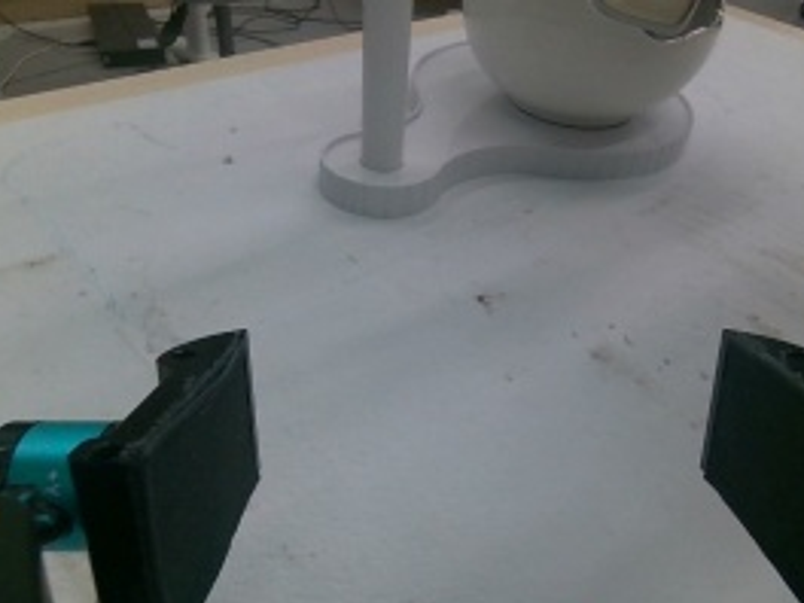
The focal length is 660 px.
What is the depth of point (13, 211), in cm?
28.5
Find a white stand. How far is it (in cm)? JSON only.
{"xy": [473, 138], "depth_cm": 34.2}
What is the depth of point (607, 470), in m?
0.211
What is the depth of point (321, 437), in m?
0.211
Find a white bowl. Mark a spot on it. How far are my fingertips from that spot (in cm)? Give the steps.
Where the fingertips would meet: pixel (480, 409), depth ≈ 11.4 cm
White bowl: pixel (586, 59), depth ≈ 31.4 cm
Forward = object depth - fingertip depth = 31.4 - 11.4 = 20.0 cm
Right of the fingertips ≈ 6.8 cm
Down from the fingertips ≈ -15.3 cm
Distance = sqrt(forward^2 + right^2 + down^2) = sqrt(20.0^2 + 6.8^2 + (-15.3)^2) = 26.1 cm
